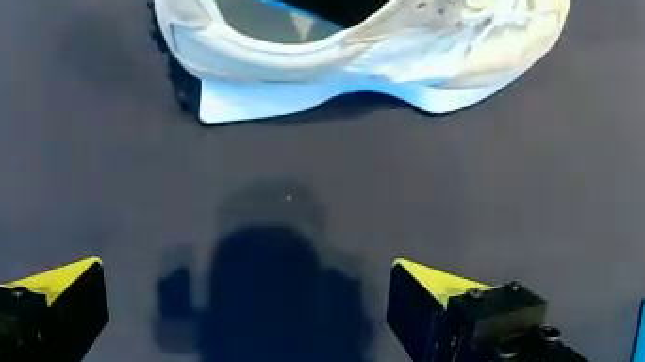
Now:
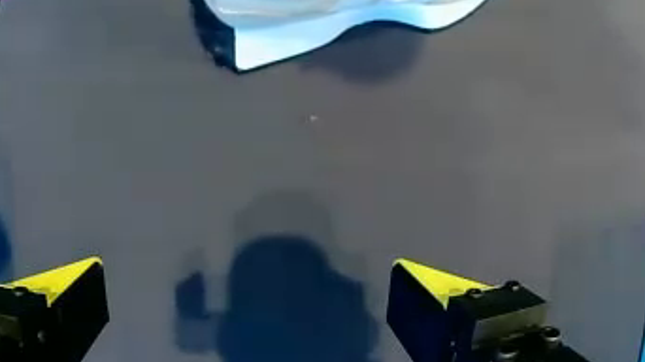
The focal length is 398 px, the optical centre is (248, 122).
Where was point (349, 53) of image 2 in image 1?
[339, 127]
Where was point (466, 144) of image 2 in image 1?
[458, 230]
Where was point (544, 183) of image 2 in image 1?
[536, 272]
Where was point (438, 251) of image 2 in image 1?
hidden
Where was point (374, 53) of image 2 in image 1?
[367, 122]
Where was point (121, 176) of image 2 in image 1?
[80, 238]
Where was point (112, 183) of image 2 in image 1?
[70, 244]
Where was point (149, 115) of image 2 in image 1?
[111, 175]
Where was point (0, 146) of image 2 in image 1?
out of view
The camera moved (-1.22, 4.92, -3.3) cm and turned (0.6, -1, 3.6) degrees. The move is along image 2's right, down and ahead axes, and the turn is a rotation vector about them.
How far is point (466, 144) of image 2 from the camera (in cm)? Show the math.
In image 1: (458, 230)
Lens distortion: too large to triangulate
Depth ~ 26.0 cm
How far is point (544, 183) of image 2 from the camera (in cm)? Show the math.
In image 1: (536, 272)
Lens distortion: too large to triangulate
Depth ~ 24.4 cm
